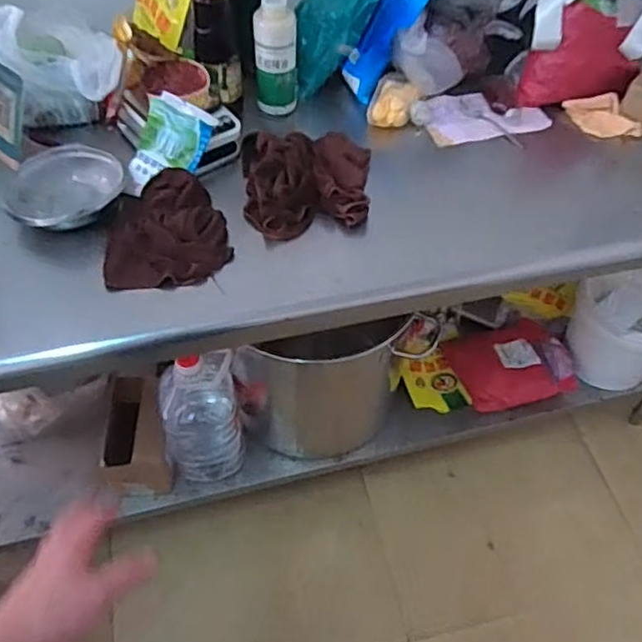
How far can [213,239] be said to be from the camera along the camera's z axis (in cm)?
92.4

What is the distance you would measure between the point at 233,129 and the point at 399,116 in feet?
0.96

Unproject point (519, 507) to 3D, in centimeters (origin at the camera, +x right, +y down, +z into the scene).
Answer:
(46.3, 43.4, 151.9)

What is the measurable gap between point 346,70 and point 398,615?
1.09 meters

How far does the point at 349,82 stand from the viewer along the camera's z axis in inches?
46.14

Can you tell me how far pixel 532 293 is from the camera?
1.58m

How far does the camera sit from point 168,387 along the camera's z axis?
3.923 feet

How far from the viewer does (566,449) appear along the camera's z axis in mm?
1627

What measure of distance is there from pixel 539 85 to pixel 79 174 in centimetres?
80.8

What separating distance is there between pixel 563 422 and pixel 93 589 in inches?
56.84

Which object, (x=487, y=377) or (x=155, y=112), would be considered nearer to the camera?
(x=155, y=112)

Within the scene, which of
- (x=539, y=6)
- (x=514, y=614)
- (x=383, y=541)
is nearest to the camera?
(x=539, y=6)

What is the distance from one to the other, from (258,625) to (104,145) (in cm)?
98.0

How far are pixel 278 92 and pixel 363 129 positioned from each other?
16.9cm

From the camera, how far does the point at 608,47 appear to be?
1.09 metres

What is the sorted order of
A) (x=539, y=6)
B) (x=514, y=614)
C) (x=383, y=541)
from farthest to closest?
1. (x=383, y=541)
2. (x=514, y=614)
3. (x=539, y=6)

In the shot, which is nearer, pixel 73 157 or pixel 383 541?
pixel 73 157

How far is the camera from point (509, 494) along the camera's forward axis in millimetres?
1540

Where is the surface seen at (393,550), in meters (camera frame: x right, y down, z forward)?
(0.162, 0.505, 1.450)

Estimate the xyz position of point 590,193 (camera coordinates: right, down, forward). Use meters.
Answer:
(0.491, -0.231, 1.164)

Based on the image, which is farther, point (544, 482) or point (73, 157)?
point (544, 482)

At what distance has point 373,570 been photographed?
4.679 ft

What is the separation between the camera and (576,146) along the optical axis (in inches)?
45.77
